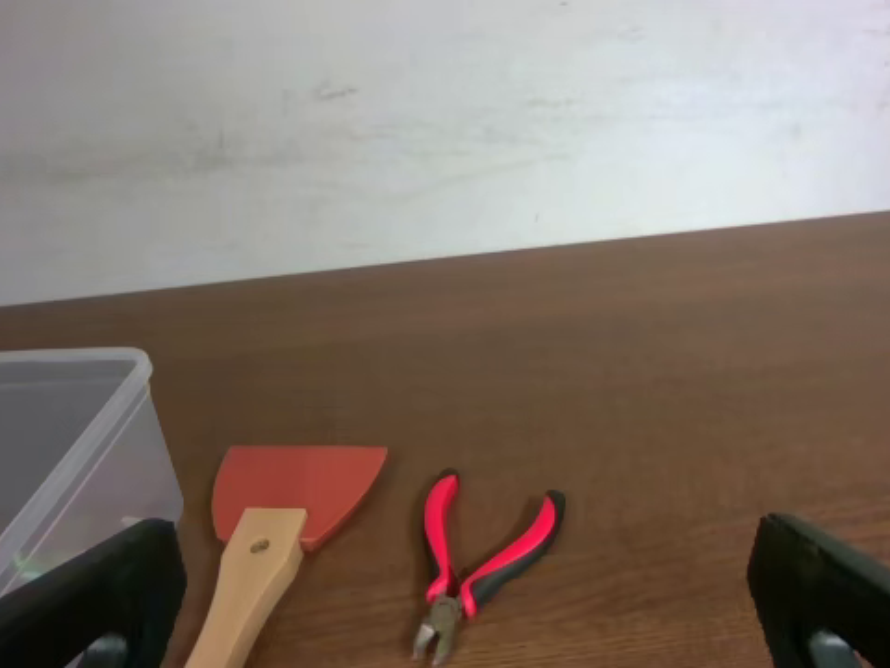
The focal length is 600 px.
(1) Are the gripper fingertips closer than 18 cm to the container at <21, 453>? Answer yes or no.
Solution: No
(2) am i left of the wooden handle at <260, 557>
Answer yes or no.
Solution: No
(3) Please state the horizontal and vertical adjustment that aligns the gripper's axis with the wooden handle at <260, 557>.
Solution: 10.3 cm left; 15.4 cm down
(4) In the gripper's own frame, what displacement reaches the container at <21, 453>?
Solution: 24.7 cm left; 13.0 cm down; 19.4 cm forward
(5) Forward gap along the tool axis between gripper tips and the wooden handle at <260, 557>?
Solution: 14.5 cm
